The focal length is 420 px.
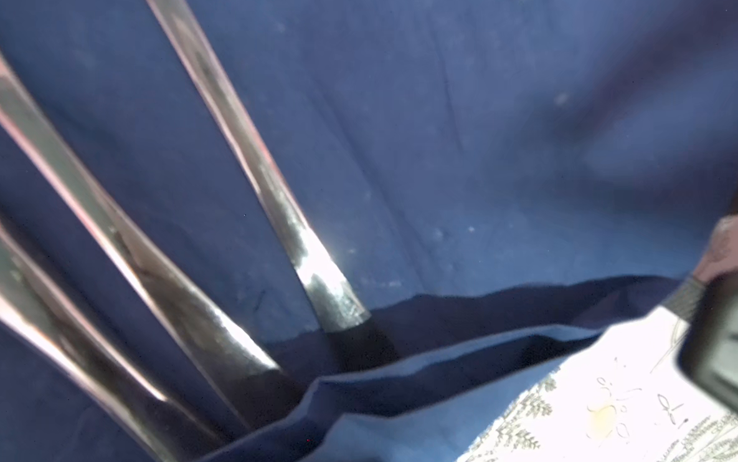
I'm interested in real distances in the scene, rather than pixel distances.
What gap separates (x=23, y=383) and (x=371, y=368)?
0.208ft

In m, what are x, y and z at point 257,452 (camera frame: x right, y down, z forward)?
(-0.022, 0.041, 0.080)

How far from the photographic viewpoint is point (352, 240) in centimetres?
8.3

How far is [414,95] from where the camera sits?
0.254 feet

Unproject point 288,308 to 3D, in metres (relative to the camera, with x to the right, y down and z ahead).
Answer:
(-0.016, 0.015, 0.083)

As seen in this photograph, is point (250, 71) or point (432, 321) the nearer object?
point (250, 71)

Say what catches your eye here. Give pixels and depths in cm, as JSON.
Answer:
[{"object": "utensils", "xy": [106, 233], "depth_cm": 6.9}, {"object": "paper napkin", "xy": [444, 65], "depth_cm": 7.7}]

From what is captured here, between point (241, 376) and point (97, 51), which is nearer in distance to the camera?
point (97, 51)

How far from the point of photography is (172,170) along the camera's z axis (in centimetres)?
7.0

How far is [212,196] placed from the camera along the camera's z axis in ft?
0.240

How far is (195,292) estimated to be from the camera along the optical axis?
0.250 ft

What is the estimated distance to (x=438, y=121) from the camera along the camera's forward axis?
0.264ft

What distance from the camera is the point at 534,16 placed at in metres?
0.079

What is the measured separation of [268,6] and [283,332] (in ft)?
0.179

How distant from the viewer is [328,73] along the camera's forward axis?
0.238 ft

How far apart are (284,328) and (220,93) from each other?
42mm

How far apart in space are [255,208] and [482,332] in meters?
0.059
